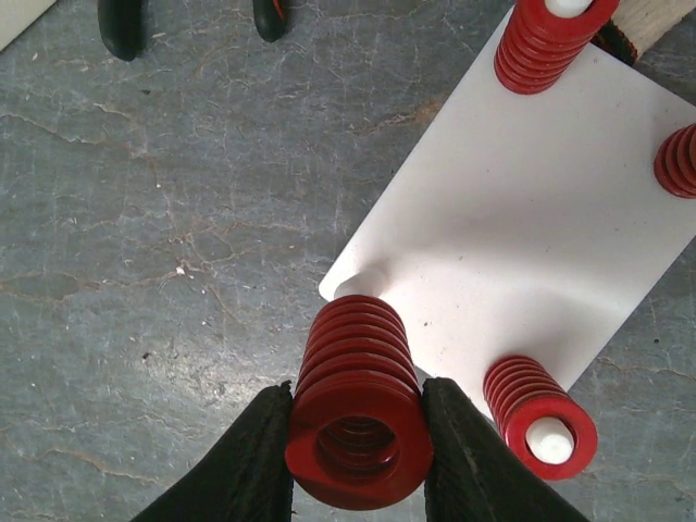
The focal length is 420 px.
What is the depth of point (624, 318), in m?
0.185
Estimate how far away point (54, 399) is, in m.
0.246
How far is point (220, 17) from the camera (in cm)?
21.8
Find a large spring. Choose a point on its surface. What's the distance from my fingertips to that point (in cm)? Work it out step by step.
Where the fingertips would meet: at (349, 404), depth ~ 9.6 cm
Large spring: at (547, 430), depth ~ 13.6 cm
Ahead = object depth - fingertip depth = 13.6 - 9.6 = 4.0 cm
Right of the fingertips ~ 6.5 cm
Down from the fingertips ~ 2.3 cm
Straight-line distance = sqrt(ahead**2 + right**2 + down**2) = sqrt(4.0**2 + 6.5**2 + 2.3**2) = 8.0 cm
